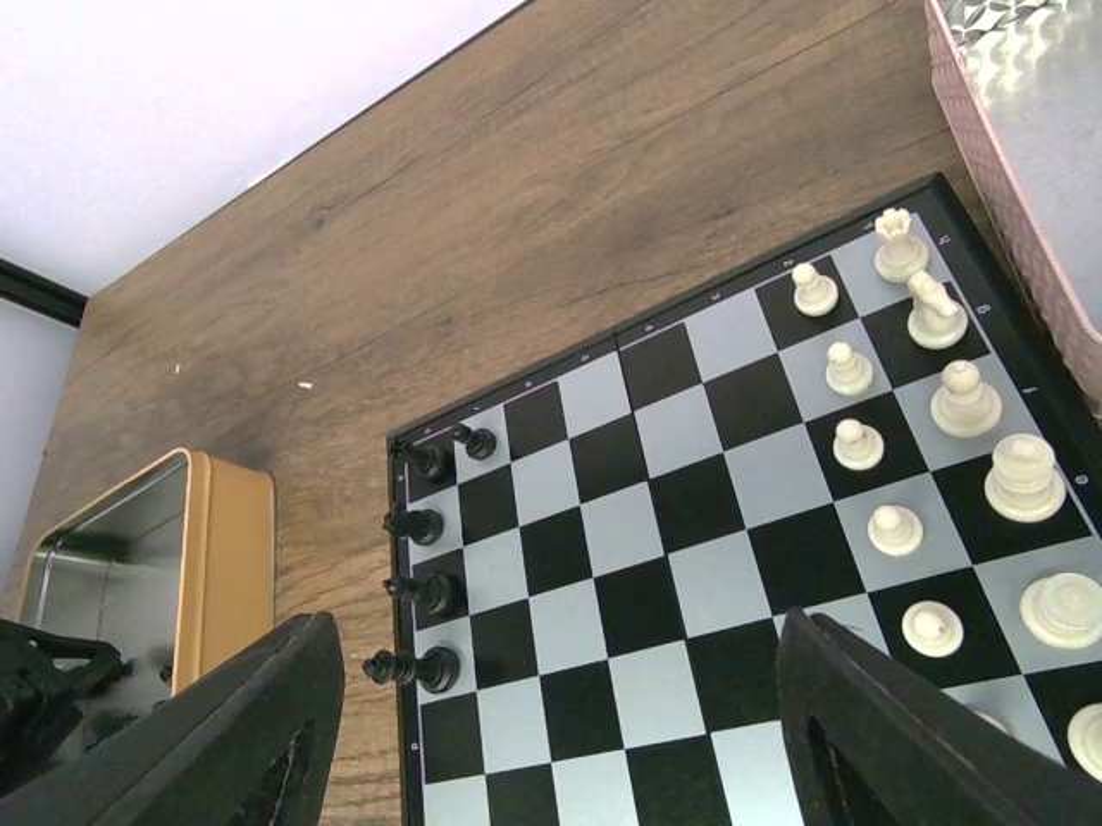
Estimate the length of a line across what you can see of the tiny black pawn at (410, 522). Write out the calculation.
True size ≈ 2.9 cm
Opposite edges: (386, 514), (442, 533)
Apparent size = √((442 - 386)² + (533 - 514)²) = 59 px
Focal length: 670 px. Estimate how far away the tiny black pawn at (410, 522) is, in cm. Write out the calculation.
Depth = focal length × true size / apparent size = 670 × 2.9 / 59 = 32.9 cm
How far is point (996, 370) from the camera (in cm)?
21.7
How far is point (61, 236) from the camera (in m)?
0.680
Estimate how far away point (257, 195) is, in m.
0.595
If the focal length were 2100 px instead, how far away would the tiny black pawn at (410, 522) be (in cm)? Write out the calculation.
Depth = focal length × true size / apparent size = 2100 × 2.9 / 59 = 103.2 cm
